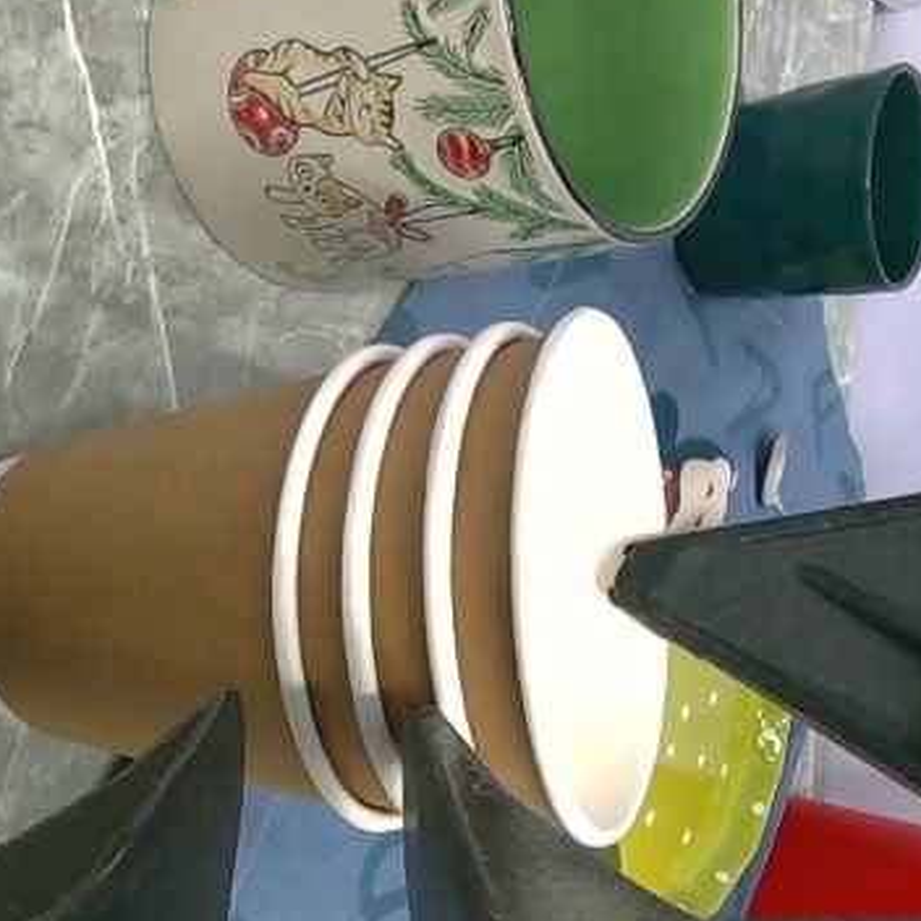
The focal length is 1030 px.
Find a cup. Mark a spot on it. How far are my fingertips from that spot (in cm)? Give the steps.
Where the fingertips would meet: pixel (319, 725), depth ≈ 14.9 cm
Cup: pixel (820, 205), depth ≈ 40.6 cm
Forward = object depth - fingertip depth = 40.6 - 14.9 = 25.7 cm
Right of the fingertips ≈ 19.0 cm
Down from the fingertips ≈ -17.7 cm
Straight-line distance = √(forward² + right² + down²) = √(25.7² + 19.0² + (-17.7)²) = 36.5 cm
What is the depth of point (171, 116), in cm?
25.3
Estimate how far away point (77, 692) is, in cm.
19.9
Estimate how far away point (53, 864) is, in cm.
8.6
